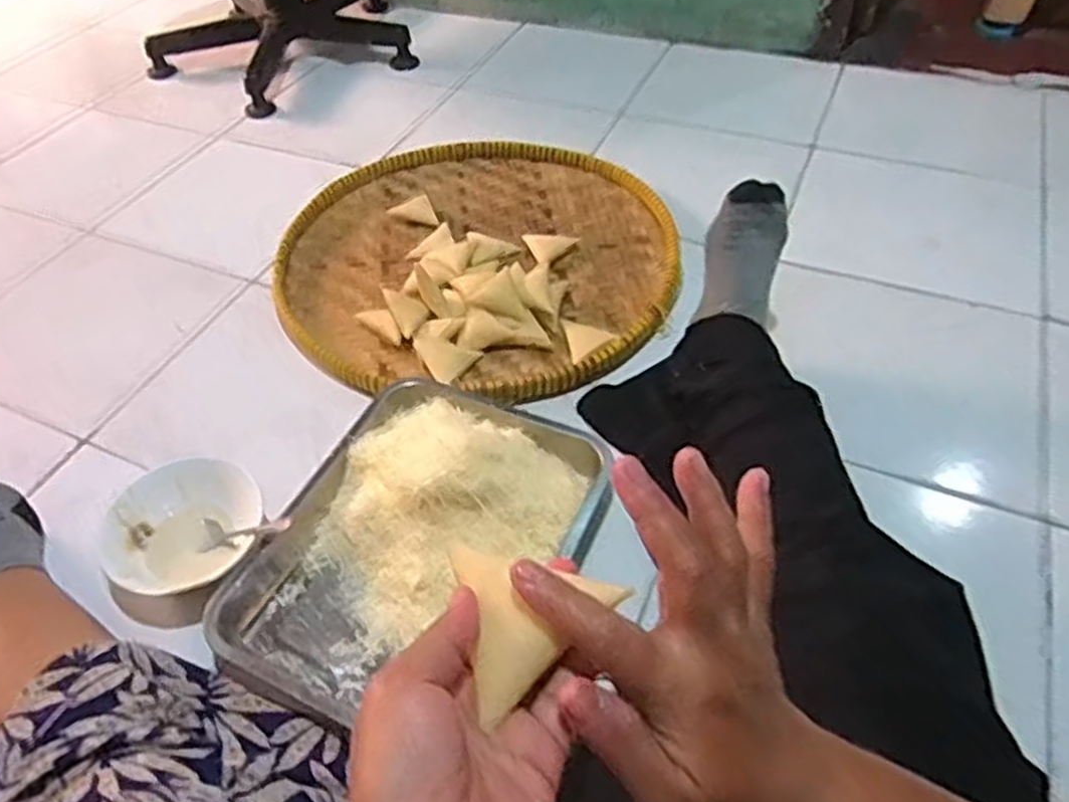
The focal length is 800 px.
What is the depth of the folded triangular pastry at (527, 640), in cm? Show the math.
Edges: (484, 553), (484, 731)
Actual span ≈ 7.4 cm
Span in the image = 731 - 553 = 178 px
Depth = focal length × actual span / span in the image = 800 × 7.4 / 178 = 33.3 cm
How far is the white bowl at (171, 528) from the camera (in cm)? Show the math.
Edges: (102, 521), (263, 520)
Actual span ≈ 15.0 cm
Span in the image = √((263 - 102)² + (521 - 520)²) = 161 px
Depth = focal length × actual span / span in the image = 800 × 15.0 / 161 = 74.5 cm
